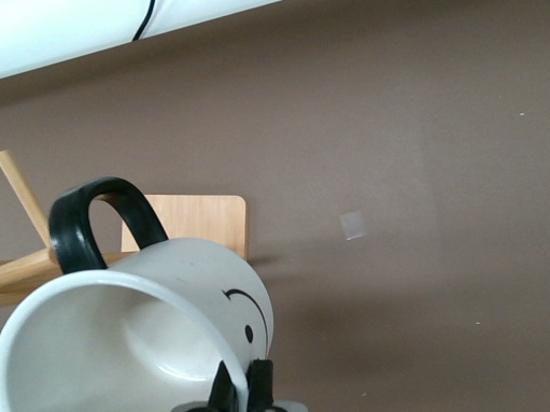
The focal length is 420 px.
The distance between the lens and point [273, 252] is 49.2 cm.
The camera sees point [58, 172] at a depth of 55.5 cm.
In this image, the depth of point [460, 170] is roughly 46.2 cm.
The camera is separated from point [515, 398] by 43.2 cm.
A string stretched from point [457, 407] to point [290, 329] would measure 20.0 cm.
